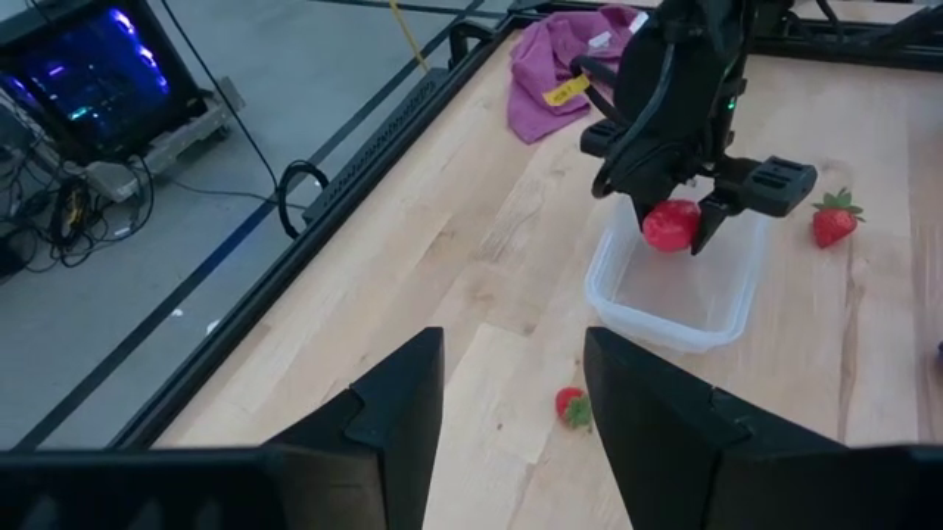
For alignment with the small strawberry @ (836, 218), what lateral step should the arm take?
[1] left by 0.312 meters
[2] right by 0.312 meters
[2]
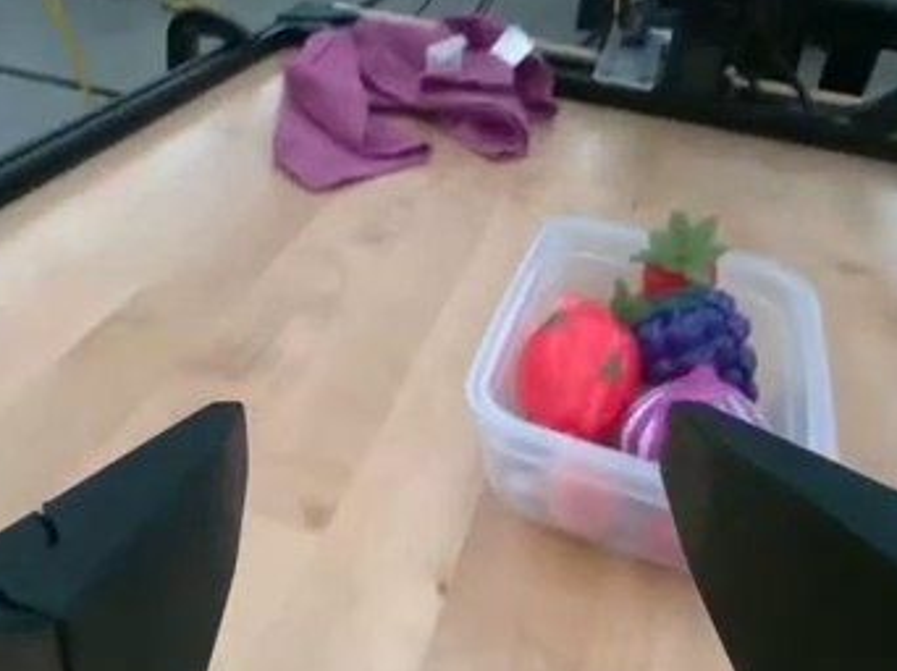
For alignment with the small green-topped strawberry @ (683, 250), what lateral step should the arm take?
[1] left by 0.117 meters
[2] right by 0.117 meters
[2]
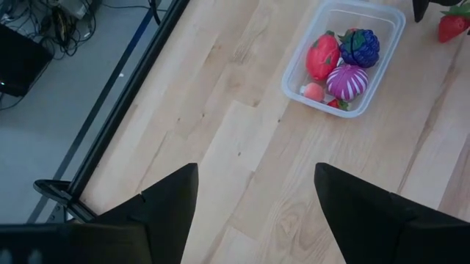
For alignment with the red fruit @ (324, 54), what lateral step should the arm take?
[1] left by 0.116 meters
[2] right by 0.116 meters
[2]
